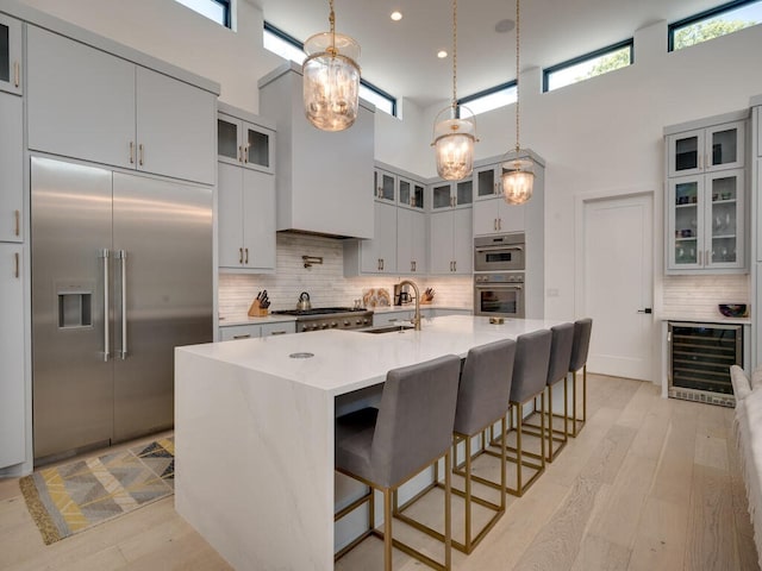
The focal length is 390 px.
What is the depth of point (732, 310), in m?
4.07
